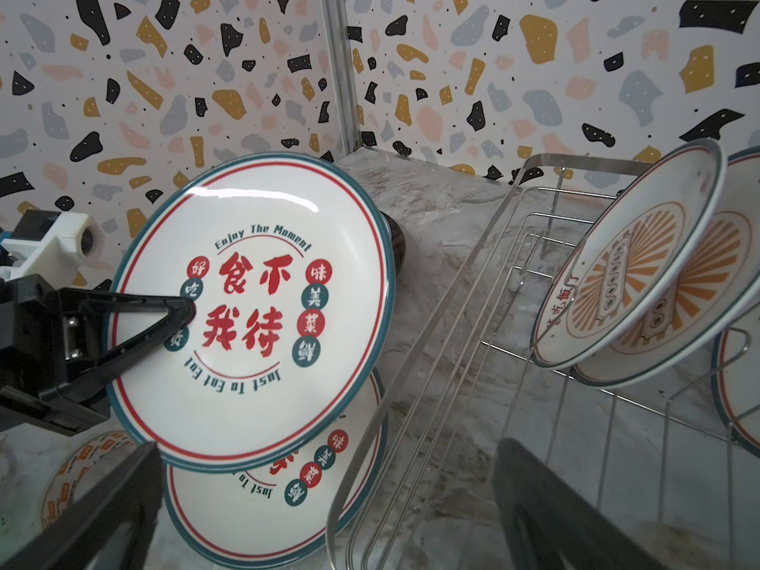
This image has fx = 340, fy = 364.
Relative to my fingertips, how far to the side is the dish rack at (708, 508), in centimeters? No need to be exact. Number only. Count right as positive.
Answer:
25
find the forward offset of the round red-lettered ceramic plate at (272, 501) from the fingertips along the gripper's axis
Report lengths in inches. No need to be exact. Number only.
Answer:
4
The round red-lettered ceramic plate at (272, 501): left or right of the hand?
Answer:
left
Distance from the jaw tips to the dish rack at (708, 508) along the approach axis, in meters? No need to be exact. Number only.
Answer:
0.07
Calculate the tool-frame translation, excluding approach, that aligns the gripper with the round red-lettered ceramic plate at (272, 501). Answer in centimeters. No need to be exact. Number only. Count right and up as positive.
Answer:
[-4, -19]
